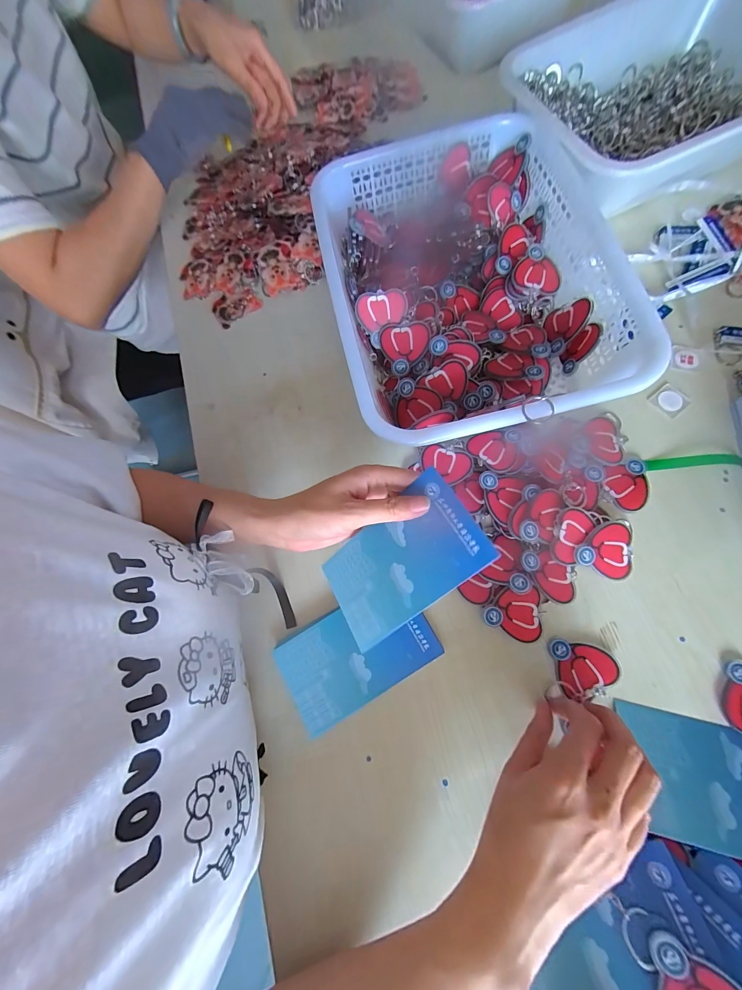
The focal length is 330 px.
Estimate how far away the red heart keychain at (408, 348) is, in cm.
35.4
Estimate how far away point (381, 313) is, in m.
0.343
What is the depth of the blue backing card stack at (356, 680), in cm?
30.5
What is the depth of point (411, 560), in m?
0.254
